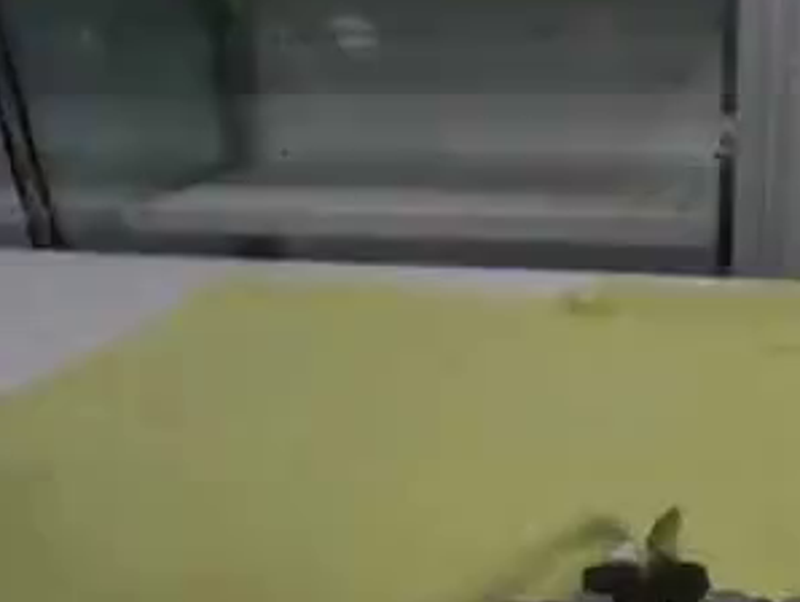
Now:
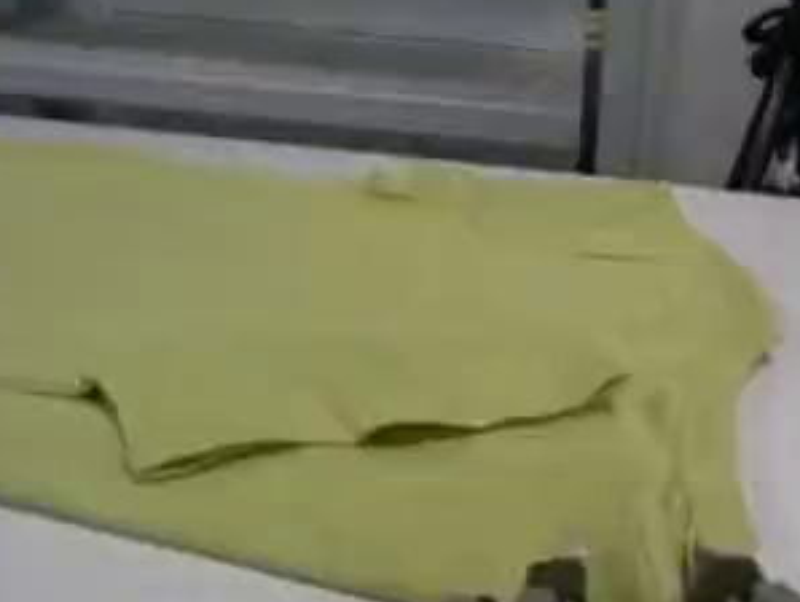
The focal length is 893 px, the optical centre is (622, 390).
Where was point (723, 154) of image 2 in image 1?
out of view
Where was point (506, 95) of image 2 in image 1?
[645, 204]
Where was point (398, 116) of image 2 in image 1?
[554, 231]
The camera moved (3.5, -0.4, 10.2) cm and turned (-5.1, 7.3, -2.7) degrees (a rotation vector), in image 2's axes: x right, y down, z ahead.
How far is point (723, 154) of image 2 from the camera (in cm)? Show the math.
In image 1: out of view, so can't triangulate
Depth by eye ≈ 146.6 cm
